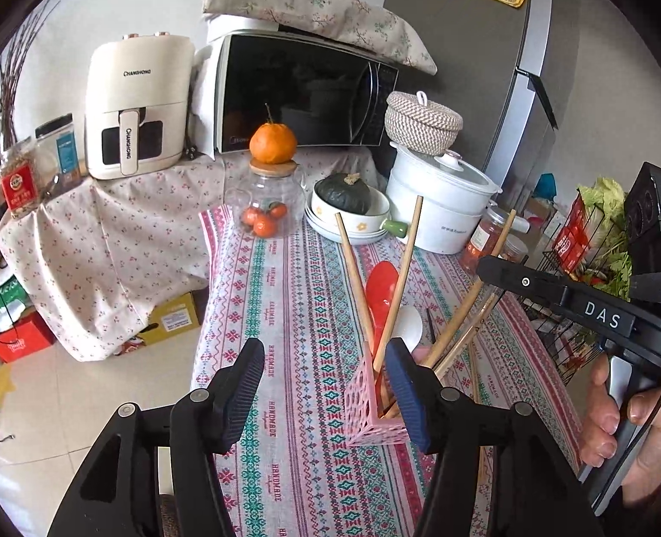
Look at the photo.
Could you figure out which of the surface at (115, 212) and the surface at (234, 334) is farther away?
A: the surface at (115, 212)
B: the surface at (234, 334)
A: the surface at (115, 212)
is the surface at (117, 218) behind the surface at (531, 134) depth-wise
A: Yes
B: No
B: No
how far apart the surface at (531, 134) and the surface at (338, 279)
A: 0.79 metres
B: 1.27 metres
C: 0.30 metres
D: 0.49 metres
A: 0.79 metres
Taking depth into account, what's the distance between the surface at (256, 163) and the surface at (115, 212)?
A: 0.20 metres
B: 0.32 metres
B: 0.32 metres
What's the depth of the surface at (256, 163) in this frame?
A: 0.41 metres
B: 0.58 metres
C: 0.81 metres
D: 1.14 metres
A: 0.41 metres
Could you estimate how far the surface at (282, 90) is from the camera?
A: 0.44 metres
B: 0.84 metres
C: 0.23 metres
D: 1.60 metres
A: 0.44 metres
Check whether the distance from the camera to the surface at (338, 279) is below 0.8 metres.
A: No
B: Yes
B: Yes
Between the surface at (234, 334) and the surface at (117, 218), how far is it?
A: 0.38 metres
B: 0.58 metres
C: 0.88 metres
A: 0.38 metres
